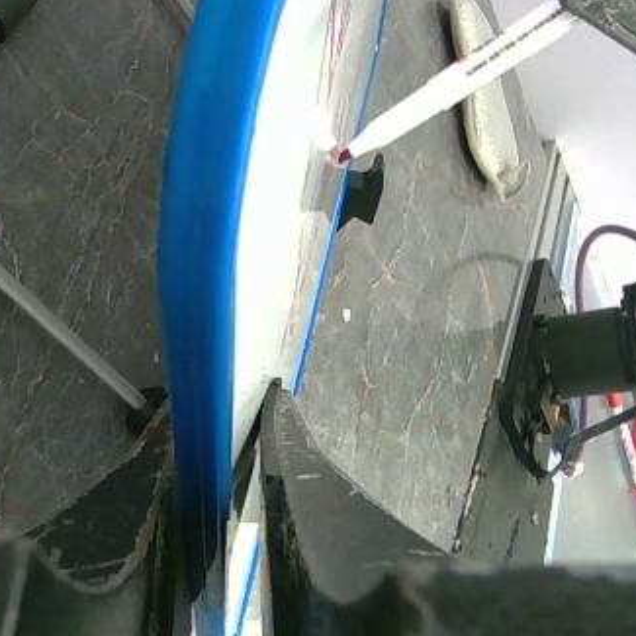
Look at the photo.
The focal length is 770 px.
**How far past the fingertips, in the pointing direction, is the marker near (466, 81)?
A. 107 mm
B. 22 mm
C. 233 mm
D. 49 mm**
A

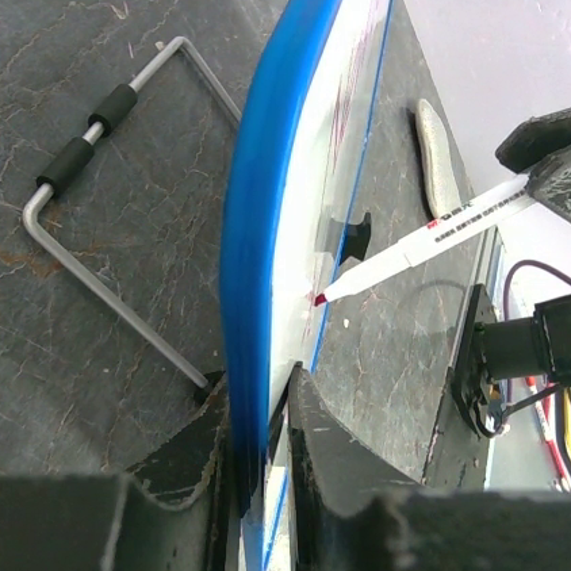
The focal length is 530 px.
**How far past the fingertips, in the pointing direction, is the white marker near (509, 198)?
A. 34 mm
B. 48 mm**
B

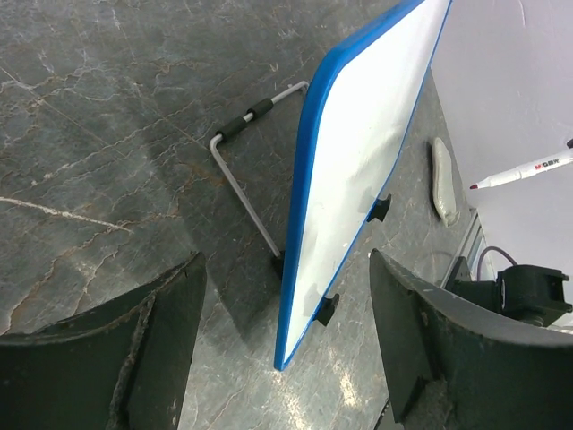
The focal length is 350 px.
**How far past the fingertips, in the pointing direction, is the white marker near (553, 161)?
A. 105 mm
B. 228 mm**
A

